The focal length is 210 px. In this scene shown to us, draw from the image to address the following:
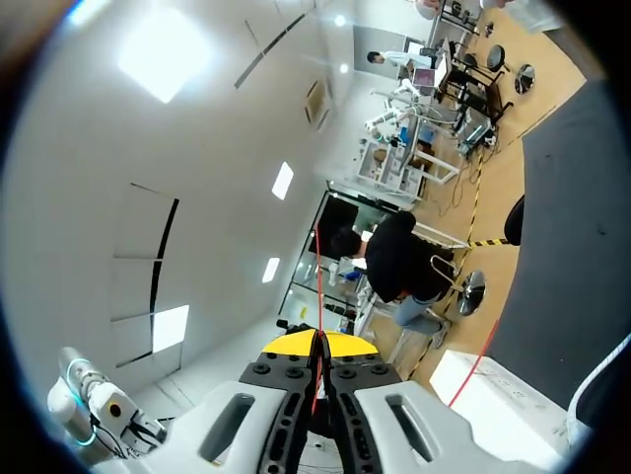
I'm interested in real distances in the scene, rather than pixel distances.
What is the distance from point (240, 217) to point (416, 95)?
2.931m

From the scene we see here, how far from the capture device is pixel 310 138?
12.709ft

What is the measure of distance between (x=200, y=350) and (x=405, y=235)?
11.331 ft

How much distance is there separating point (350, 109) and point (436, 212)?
3.491 metres

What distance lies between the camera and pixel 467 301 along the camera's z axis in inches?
51.28

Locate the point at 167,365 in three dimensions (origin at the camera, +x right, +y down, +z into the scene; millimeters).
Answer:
(-2079, 1680, 1844)

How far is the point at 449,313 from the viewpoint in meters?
1.543

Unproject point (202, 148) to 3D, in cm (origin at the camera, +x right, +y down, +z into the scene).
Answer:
(-112.6, -88.2, 160.4)

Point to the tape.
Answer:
(319, 304)

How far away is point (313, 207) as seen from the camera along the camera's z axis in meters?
5.792

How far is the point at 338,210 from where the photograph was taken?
6.870 ft

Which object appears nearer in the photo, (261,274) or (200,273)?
(200,273)

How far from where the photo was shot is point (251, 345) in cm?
385.5

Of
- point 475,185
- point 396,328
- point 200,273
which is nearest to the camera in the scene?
point 475,185

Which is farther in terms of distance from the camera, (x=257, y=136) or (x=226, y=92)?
(x=257, y=136)

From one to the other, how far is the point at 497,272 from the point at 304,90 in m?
3.568

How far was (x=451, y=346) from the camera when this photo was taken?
1.279 meters

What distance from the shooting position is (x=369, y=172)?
14.212 ft
